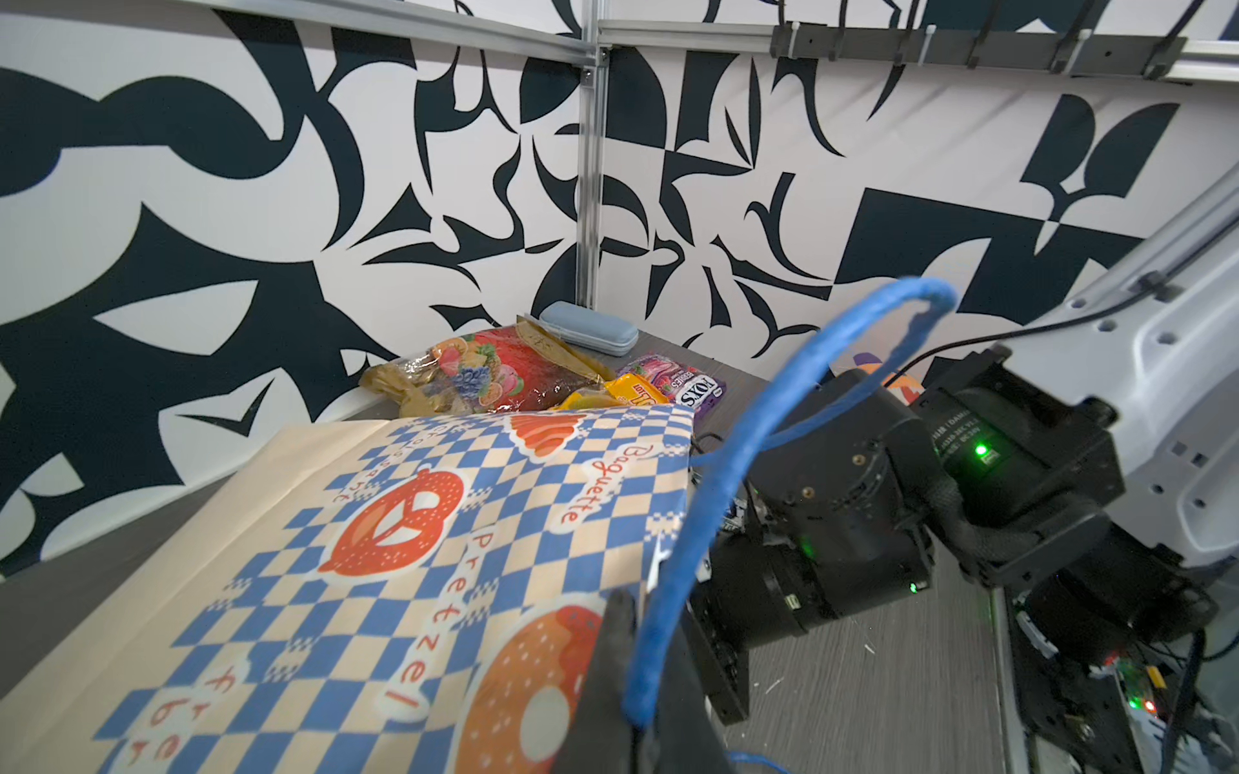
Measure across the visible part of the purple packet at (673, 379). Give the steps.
Real size ≈ 13.5 cm
Opposite edges: (638, 358), (716, 404)
Size in the image = √((716 - 638)² + (404 - 358)²) = 91 px
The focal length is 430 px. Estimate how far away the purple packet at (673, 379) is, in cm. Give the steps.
Depth = focal length × real size / size in the image = 430 × 13.5 / 91 = 63.8 cm
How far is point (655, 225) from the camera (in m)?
0.804
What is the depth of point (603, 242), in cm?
88.1
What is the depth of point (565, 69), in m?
0.715
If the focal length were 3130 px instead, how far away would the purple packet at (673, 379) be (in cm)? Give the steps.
Depth = focal length × real size / size in the image = 3130 × 13.5 / 91 = 464.3 cm
